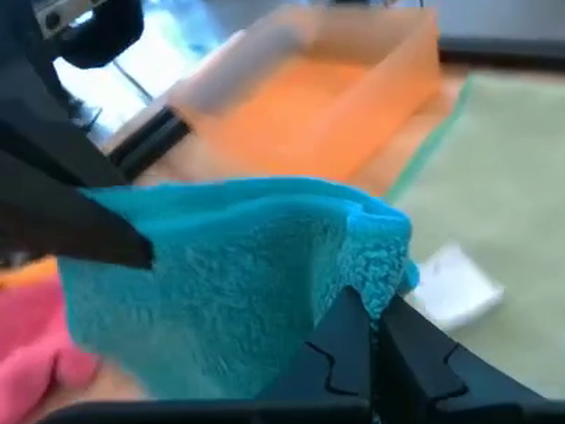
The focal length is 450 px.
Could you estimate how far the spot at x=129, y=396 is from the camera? 334 mm
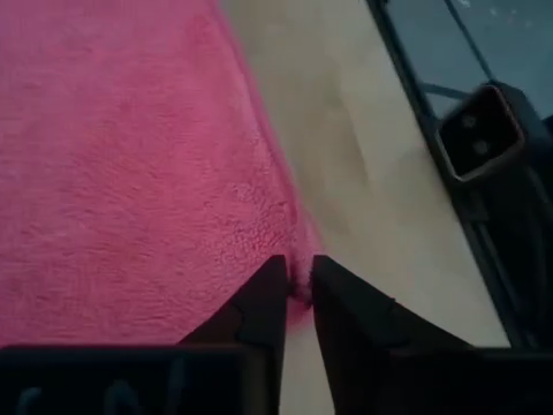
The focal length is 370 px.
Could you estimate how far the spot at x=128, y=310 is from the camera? 131 mm
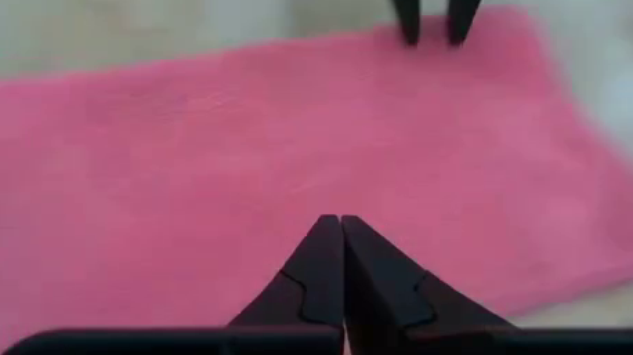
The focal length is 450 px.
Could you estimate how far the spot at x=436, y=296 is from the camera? 69 mm
